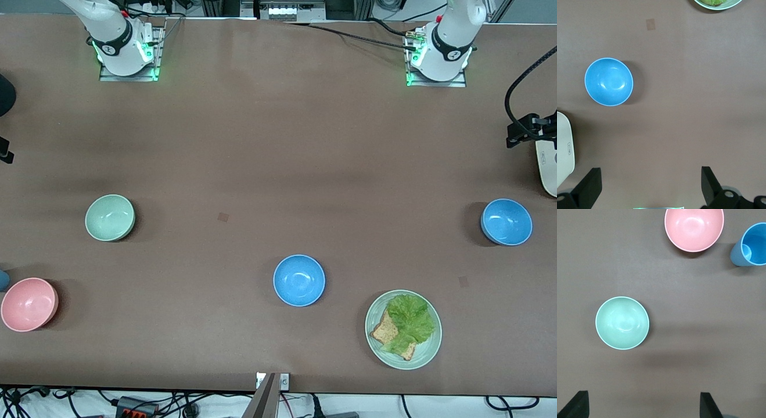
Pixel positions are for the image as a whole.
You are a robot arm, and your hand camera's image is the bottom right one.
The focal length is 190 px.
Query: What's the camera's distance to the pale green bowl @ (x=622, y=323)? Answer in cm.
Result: about 51.8cm
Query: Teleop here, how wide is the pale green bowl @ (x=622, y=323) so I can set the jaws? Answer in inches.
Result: about 5.4in
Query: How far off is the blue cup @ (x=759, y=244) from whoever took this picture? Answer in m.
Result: about 0.444m
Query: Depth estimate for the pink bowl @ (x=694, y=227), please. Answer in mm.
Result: about 468mm
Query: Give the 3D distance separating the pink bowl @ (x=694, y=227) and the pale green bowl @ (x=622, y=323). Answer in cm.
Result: about 30.6cm
